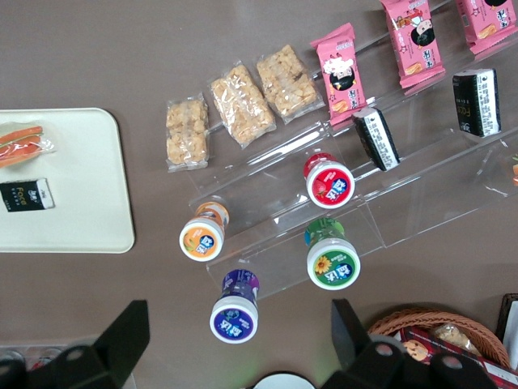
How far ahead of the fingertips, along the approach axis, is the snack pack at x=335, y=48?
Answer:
29.1 centimeters
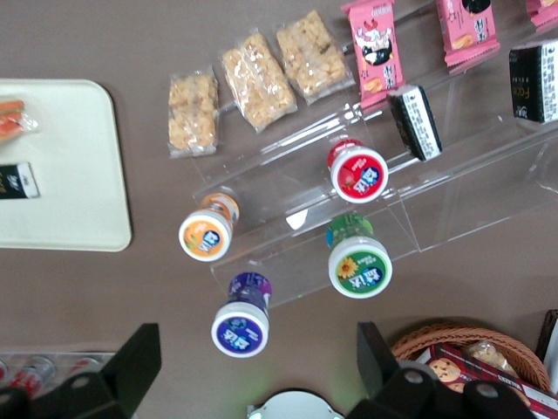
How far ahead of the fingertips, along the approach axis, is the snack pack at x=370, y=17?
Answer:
25.4 centimeters
